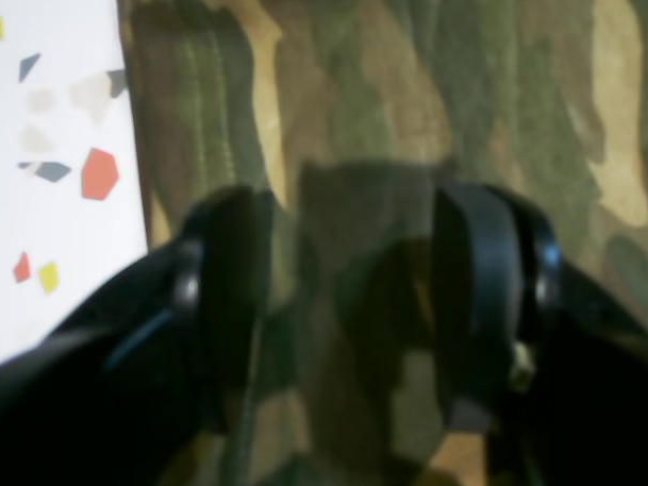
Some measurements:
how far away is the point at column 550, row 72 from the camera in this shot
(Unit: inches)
about 4.6 in

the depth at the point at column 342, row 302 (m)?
about 0.124 m

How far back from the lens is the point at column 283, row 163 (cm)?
about 13.4 cm

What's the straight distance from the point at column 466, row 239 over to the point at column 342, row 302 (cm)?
about 4.6 cm

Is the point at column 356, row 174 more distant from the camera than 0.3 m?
no

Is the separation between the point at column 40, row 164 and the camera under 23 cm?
yes

